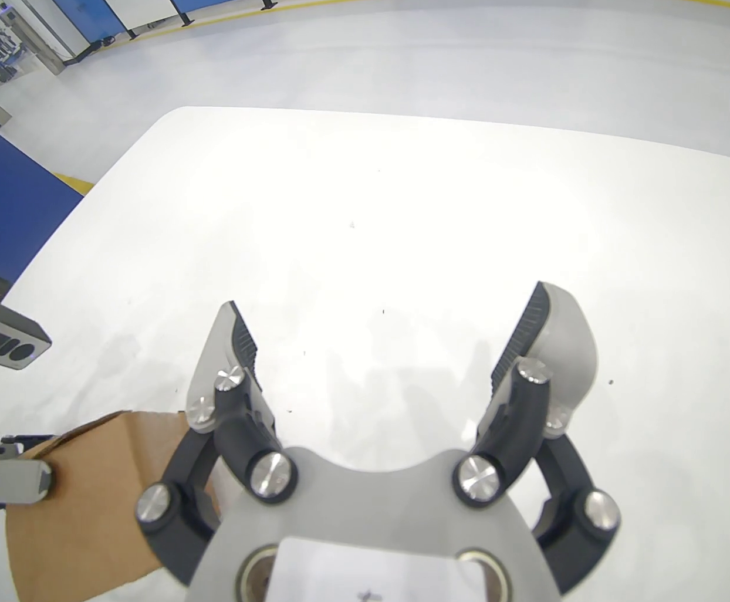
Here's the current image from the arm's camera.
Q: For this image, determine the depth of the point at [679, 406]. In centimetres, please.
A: 17.0 centimetres.
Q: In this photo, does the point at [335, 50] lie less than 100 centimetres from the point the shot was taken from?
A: No.
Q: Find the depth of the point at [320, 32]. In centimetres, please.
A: 206.3 centimetres.
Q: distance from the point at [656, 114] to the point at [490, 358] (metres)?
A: 1.583 metres.
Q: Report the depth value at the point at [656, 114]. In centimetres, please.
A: 101.0 centimetres.
